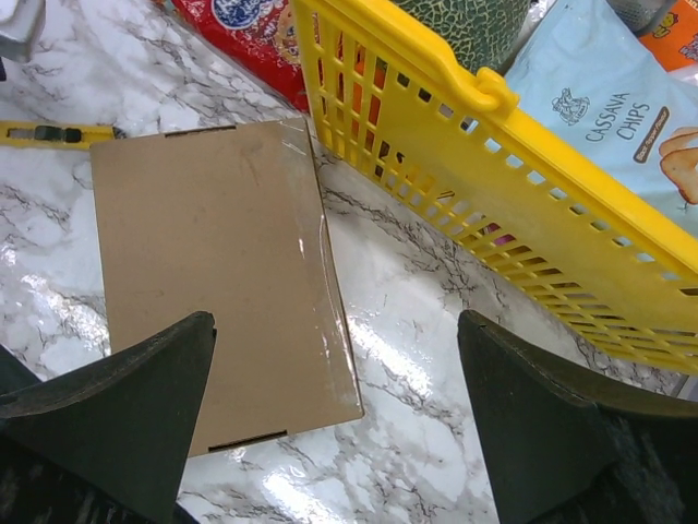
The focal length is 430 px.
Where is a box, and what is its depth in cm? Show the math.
Location: (212, 224)
Endpoints: (189, 132), (250, 442)
Size in the image = sqrt((250 - 189)^2 + (442 - 132)^2) = 316 px
Physical size: about 25.7 cm
Depth = focal length * physical size / size in the image = 430 * 25.7 / 316 = 35.0 cm
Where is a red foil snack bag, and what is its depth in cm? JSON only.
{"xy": [253, 32], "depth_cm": 41.7}
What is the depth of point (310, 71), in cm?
30.9
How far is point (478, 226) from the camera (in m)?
0.356
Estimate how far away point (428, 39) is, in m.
0.196
